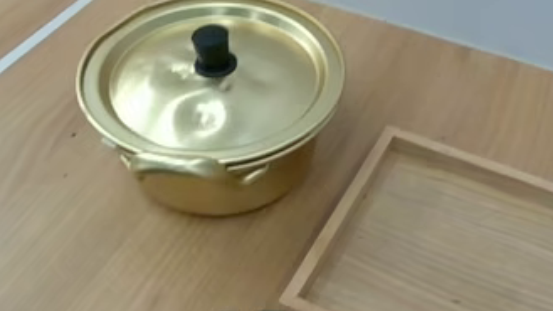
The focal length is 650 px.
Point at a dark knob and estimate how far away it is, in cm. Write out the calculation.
Pixel: (215, 61)
Opposite edges: (211, 25), (217, 76)
Size in pixels = sqrt((217 - 211)**2 + (76 - 25)**2) = 51 px
Real size ~ 3.2 cm
Depth = focal length * real size / size in pixels = 650 * 3.2 / 51 = 40.8 cm
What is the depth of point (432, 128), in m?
0.493
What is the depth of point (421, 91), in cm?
52.2
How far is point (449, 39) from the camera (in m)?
0.568
